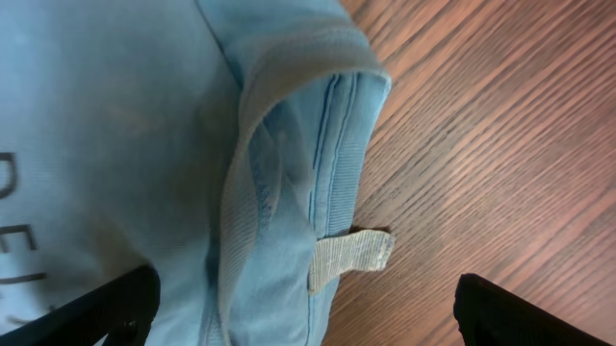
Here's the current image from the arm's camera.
pixel (x=580, y=34) depth estimate = 13 cm
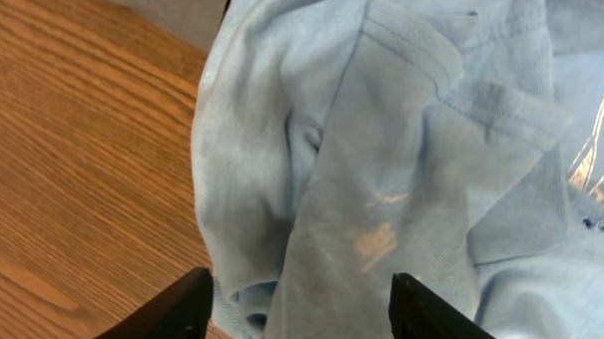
pixel (x=299, y=218) depth estimate = 15 cm
